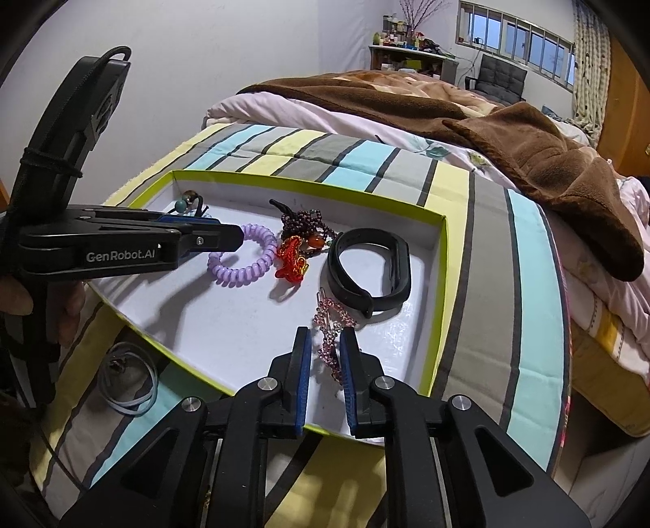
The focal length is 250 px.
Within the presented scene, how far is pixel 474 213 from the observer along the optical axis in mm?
214

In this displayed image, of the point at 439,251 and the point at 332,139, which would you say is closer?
the point at 439,251

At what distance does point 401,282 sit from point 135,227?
14.2 centimetres

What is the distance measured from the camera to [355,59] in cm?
157.1

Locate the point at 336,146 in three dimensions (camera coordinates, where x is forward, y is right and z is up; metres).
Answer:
(0.290, 0.018, 0.162)

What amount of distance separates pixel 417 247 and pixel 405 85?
89.8cm

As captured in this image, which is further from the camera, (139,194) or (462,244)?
(139,194)

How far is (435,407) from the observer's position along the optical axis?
6.6 centimetres

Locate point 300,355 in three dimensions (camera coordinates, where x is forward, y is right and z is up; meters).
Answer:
(0.094, -0.009, -0.032)

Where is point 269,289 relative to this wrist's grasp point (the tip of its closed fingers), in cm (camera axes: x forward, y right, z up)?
(3.4, -3.6, 2.6)

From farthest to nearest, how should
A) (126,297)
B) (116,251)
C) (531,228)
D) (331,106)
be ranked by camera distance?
(331,106) → (531,228) → (126,297) → (116,251)

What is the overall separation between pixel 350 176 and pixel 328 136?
11.6cm

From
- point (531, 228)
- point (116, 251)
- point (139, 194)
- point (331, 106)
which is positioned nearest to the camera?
point (116, 251)

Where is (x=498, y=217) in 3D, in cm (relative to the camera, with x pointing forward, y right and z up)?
(21.1, 18.3, 5.8)

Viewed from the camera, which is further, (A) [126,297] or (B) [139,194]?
(B) [139,194]

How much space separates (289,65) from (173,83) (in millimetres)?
807

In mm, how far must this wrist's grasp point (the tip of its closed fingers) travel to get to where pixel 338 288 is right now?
34

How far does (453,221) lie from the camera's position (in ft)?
0.676

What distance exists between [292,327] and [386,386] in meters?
0.083

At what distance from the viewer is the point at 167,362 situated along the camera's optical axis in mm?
132

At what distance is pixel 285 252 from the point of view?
0.513ft

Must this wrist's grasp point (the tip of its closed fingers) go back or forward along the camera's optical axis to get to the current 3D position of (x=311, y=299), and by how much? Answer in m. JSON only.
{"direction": "forward", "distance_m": 0.029}

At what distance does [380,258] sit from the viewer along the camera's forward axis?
178 mm

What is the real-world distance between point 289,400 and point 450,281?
0.474ft

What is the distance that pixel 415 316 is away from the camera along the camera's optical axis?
0.149 metres

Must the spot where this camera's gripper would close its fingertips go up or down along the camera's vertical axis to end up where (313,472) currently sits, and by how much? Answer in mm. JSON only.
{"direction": "down", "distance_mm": 64}

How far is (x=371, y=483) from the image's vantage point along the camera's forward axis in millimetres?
92
